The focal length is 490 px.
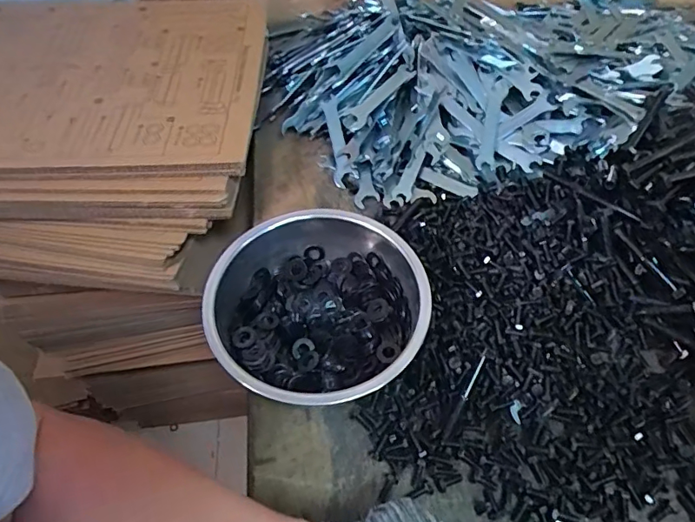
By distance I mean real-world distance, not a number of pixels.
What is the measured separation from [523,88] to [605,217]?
0.695ft

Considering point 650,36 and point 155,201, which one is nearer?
point 155,201

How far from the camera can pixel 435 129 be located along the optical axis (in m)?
0.549

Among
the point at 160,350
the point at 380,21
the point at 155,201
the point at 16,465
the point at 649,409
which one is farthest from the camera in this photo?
the point at 160,350

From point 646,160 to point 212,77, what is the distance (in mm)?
449

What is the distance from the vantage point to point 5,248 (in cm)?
50.9

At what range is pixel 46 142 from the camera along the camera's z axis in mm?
491

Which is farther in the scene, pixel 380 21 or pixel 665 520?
pixel 380 21

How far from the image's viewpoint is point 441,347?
1.302 feet

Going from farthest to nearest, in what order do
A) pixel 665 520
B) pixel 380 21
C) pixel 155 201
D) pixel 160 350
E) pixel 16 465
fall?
pixel 160 350 → pixel 380 21 → pixel 155 201 → pixel 665 520 → pixel 16 465

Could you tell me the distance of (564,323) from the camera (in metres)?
0.421

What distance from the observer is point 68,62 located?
56.5 centimetres

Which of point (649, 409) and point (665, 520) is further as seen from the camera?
point (649, 409)

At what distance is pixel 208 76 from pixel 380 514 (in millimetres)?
474

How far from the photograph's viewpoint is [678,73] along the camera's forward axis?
544 millimetres

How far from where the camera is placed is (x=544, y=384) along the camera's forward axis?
392 millimetres

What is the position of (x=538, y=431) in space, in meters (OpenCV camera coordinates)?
(0.144, 0.129, 0.373)

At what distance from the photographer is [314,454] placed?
1.250ft

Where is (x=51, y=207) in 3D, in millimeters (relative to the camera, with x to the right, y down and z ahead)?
(-290, -52, 482)

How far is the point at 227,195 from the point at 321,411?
0.219 m

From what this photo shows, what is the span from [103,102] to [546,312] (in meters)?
0.499

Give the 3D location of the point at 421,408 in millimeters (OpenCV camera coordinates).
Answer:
(59, 117, 392)

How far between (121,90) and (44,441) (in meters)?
0.382
